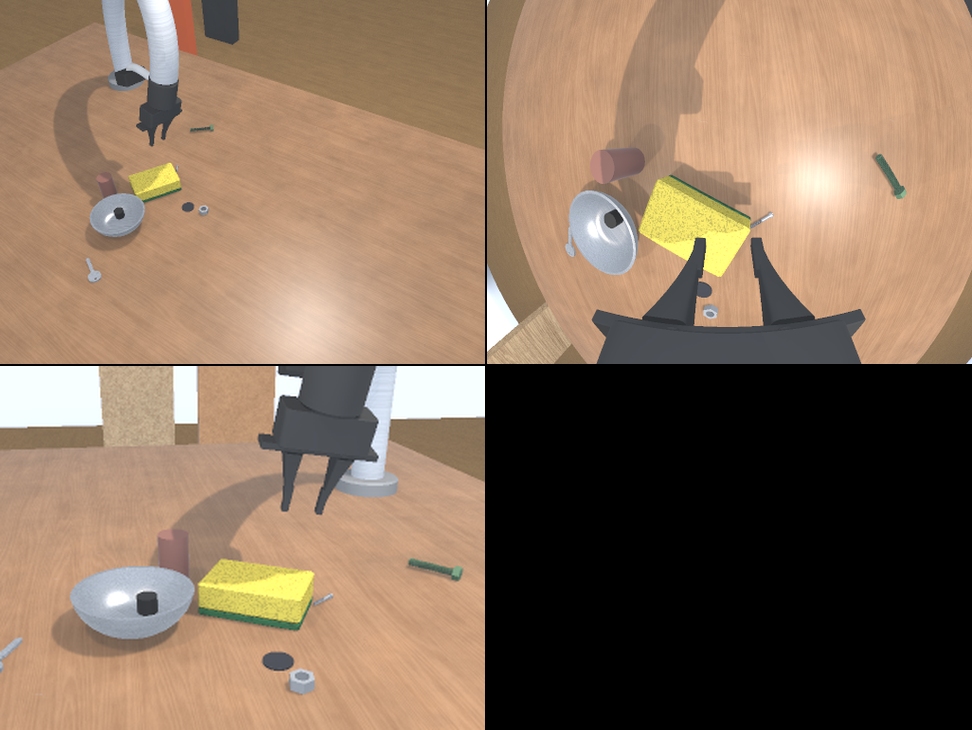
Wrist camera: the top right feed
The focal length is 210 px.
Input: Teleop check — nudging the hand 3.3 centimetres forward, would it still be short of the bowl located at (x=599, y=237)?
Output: Yes.
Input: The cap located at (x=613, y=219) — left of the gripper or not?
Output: Yes.
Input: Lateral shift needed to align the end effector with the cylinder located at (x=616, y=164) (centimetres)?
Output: Approximately 8.9 centimetres to the left.
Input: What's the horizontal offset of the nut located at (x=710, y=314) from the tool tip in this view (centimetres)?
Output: 2.1 centimetres to the left or so.
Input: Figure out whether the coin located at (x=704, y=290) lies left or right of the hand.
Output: The answer is left.
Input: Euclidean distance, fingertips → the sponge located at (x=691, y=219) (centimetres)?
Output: The gap is 6.3 centimetres.
